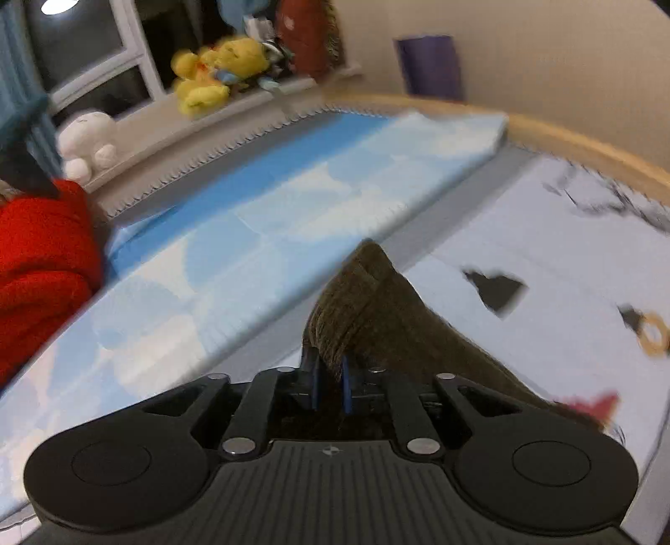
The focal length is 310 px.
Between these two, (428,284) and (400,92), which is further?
(400,92)

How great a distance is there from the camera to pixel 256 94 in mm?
881

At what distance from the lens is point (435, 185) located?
440 mm

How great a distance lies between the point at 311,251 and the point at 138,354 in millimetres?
260

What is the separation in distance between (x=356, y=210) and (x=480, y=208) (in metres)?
0.17

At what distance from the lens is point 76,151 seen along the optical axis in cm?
66.6

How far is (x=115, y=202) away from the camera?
780 millimetres

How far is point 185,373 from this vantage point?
29.9 centimetres

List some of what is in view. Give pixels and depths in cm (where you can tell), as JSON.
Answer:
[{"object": "red blanket", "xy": [37, 260]}, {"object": "blue cloud-print sheet", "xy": [260, 218], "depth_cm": 49.3}]

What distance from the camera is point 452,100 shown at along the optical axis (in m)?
0.87

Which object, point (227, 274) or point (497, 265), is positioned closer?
point (497, 265)

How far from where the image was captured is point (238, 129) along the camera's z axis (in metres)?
0.89

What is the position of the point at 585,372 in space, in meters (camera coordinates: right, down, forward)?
(0.217, 0.078, 0.196)

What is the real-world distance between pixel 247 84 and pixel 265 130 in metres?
0.20

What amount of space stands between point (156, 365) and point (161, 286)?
0.494ft

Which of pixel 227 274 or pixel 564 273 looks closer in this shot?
pixel 564 273

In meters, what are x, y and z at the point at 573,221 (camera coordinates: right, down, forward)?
(0.322, -0.081, 0.324)

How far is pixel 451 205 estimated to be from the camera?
409 millimetres
